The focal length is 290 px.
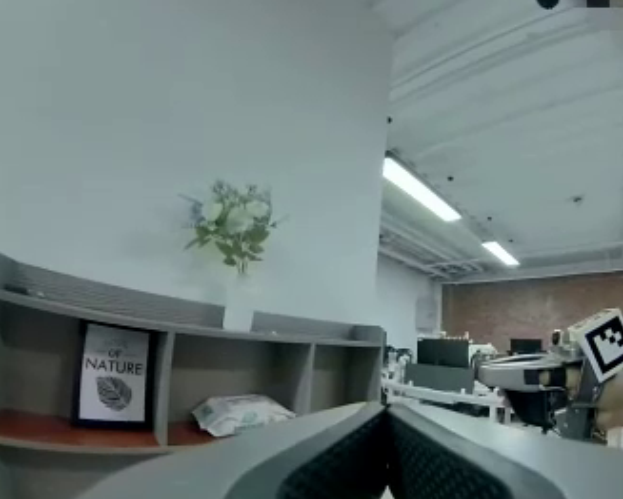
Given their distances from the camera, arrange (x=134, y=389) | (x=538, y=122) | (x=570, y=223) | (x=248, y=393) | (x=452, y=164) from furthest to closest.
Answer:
(x=570, y=223) → (x=452, y=164) → (x=538, y=122) → (x=248, y=393) → (x=134, y=389)

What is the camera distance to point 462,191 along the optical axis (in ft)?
9.195

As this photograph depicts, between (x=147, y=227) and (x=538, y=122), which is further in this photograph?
(x=538, y=122)

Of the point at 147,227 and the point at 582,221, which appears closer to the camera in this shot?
the point at 147,227

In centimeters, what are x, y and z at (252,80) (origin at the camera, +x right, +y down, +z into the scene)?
(-19.2, -49.8, 81.5)

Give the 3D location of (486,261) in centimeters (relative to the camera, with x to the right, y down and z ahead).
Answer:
(294.6, 19.2, 426.5)

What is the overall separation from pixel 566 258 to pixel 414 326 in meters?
2.884

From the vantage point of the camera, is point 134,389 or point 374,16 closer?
point 134,389

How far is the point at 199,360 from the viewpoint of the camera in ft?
2.066

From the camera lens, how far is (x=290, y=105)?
2.922 ft

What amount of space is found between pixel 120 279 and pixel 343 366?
0.652 meters

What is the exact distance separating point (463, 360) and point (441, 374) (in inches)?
11.51

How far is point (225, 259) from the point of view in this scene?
621 mm

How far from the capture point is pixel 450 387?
8.184 ft

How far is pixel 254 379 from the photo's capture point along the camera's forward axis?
0.697m

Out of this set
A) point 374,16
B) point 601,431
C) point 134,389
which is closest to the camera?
point 601,431

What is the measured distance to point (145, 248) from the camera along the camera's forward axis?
60.5cm

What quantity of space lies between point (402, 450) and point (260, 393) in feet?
2.285

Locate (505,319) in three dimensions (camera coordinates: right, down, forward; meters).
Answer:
(3.365, 1.233, 4.192)

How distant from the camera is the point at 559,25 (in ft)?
3.187

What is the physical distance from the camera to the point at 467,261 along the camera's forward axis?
4.274m

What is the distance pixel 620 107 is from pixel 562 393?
2398 mm

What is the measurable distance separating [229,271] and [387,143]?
215.1 centimetres
